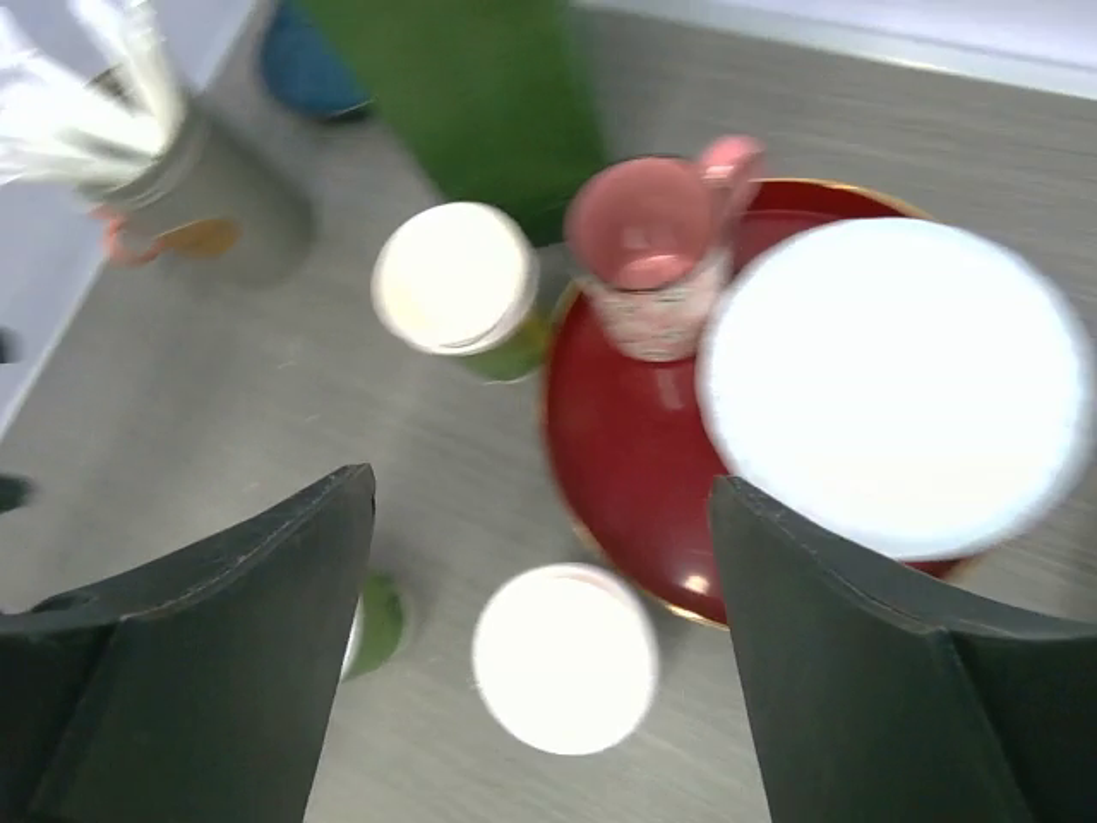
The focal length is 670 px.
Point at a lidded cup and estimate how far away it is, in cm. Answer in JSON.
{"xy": [566, 660], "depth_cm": 32.1}
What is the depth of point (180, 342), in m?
0.582
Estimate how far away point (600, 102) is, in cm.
54.3
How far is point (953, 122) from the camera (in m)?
0.468
